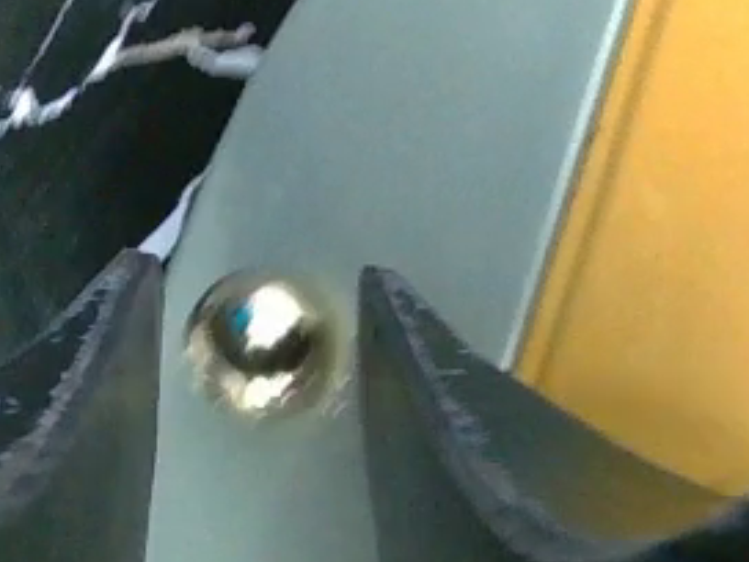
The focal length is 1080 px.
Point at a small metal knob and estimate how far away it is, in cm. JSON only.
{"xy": [254, 329], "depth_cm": 16.5}
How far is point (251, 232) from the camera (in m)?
0.17
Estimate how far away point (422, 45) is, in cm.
16.0
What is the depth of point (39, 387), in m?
0.10
